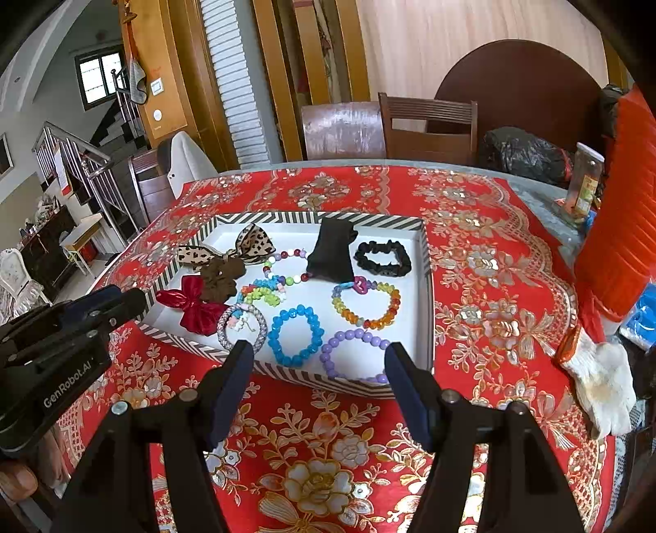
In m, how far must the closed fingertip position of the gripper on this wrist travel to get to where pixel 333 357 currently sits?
0.101

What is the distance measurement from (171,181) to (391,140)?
960 millimetres

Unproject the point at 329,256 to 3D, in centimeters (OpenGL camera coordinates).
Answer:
(1.5, 2.6, -28.0)

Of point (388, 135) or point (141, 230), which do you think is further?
point (141, 230)

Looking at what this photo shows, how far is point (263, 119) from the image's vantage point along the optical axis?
103.3 cm

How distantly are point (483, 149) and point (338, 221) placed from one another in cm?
73.7

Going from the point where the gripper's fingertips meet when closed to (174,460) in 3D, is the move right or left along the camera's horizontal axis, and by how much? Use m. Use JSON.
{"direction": "left", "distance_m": 0.040}

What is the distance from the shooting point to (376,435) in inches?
6.63

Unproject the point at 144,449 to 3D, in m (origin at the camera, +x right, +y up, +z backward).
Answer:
(-0.058, -0.056, -0.054)

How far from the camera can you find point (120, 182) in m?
1.643

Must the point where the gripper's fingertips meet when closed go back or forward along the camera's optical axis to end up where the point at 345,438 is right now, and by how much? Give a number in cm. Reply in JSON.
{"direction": "forward", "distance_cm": 4.2}

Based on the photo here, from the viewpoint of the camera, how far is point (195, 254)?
1.066 feet

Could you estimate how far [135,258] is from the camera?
1.409 feet

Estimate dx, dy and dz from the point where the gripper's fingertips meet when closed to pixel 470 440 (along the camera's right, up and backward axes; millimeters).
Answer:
(44, -10, 77)

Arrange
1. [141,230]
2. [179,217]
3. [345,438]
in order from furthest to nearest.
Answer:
[141,230] > [179,217] > [345,438]

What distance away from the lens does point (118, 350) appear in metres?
0.260

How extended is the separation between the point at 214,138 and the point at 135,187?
48.7 cm

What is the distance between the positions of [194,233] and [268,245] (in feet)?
0.749

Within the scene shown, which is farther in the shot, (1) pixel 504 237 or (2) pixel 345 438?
(1) pixel 504 237

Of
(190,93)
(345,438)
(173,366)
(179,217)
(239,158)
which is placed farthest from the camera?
(239,158)

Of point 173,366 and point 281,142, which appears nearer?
point 173,366

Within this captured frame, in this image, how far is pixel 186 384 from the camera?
0.724ft

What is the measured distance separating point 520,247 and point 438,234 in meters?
0.141

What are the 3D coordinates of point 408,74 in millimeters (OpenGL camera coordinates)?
(408, 913, -772)

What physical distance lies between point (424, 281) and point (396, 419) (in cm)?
14.6

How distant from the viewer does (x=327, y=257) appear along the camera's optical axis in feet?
0.917

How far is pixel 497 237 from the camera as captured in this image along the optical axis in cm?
31.3
